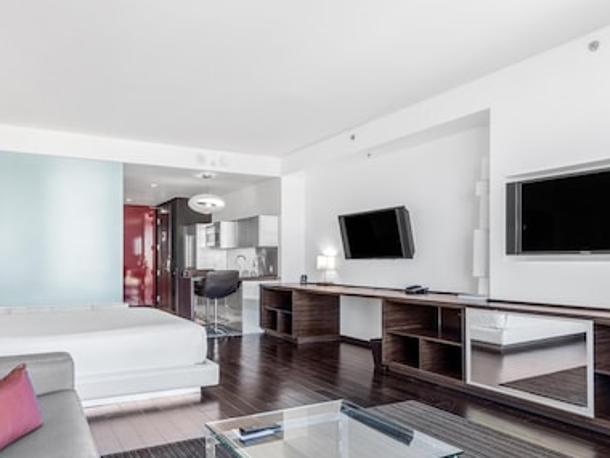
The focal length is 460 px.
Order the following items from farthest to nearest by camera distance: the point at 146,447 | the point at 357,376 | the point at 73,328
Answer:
the point at 357,376, the point at 73,328, the point at 146,447

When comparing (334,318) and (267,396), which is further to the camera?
(334,318)

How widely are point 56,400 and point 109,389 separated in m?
1.17

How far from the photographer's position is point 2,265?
491 cm

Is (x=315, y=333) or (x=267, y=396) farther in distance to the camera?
(x=315, y=333)

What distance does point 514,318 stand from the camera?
3.45 m

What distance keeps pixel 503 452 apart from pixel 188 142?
4.87 metres

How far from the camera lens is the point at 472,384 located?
12.0 ft

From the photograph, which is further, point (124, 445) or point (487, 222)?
point (487, 222)

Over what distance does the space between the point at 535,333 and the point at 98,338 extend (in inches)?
122

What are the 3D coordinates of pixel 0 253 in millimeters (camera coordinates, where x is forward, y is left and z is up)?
(4913, 3430, -272)

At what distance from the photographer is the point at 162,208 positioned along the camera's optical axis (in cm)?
1028

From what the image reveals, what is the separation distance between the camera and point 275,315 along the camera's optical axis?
6.58 m

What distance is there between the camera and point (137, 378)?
3256mm

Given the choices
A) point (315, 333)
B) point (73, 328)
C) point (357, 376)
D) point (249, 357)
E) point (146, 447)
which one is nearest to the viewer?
point (146, 447)

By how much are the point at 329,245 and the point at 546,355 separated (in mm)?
3601

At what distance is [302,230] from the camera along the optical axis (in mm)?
7081

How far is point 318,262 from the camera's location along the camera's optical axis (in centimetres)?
629

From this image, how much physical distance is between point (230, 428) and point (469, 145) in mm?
3703

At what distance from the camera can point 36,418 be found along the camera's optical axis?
1744mm

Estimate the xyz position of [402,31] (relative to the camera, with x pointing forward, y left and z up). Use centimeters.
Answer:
(331, -64, 132)

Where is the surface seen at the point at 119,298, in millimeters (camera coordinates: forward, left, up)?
(5608, 2353, -877)

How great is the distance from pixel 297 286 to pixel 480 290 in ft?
7.91
